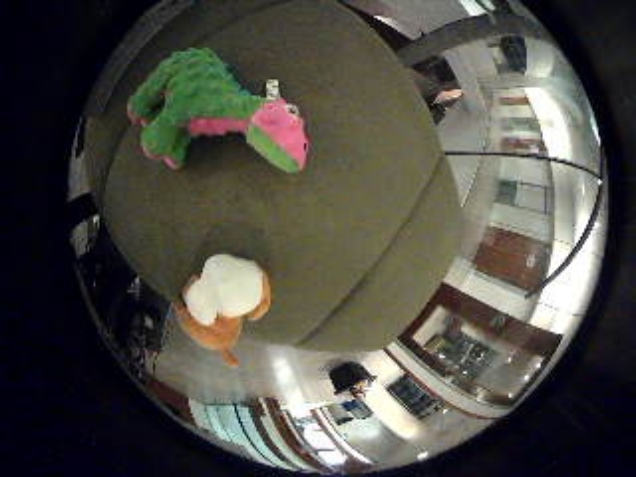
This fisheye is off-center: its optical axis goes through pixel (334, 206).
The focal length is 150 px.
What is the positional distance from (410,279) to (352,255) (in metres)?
0.280

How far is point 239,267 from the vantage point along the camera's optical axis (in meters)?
0.138

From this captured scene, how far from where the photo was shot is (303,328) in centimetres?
27.7

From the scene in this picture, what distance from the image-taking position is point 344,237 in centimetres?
27.0

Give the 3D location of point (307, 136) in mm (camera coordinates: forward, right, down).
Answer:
(207, -46, -99)

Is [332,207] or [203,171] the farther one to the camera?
[332,207]

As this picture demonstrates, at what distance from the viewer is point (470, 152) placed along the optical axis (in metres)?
0.374

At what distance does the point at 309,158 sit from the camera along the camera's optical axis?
0.214 meters

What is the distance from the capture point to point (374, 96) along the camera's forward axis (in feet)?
0.803

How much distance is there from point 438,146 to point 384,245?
32.3 cm

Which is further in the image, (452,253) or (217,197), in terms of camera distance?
(452,253)

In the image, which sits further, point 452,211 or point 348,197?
point 452,211

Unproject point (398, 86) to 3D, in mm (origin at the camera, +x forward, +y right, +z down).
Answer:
(267, 135, -262)

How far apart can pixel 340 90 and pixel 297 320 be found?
456 millimetres

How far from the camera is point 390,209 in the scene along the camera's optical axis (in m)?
0.313

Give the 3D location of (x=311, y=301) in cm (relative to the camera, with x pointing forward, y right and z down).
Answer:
(26.7, -5.5, 19.8)

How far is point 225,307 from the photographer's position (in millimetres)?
107

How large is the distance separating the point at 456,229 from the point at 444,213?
189 mm

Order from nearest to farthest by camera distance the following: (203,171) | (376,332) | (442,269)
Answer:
1. (203,171)
2. (376,332)
3. (442,269)

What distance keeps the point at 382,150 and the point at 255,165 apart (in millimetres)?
223

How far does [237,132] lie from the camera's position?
0.157 m

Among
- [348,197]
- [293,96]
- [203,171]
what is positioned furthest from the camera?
[348,197]

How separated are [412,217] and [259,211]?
0.339 metres
